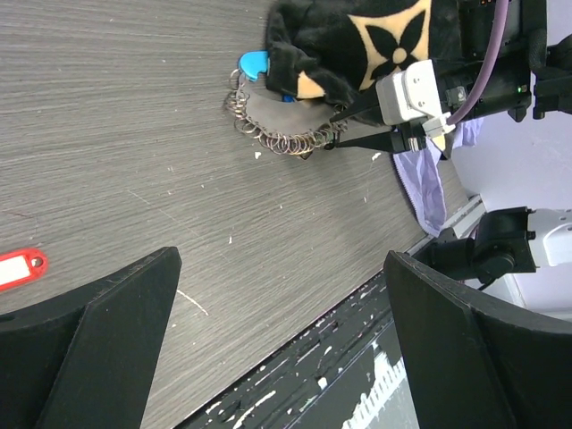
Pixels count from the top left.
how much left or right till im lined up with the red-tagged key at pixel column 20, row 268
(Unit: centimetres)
Close to 16.9 cm to the left.
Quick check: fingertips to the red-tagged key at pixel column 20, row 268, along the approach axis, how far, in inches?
1.3 in or so.
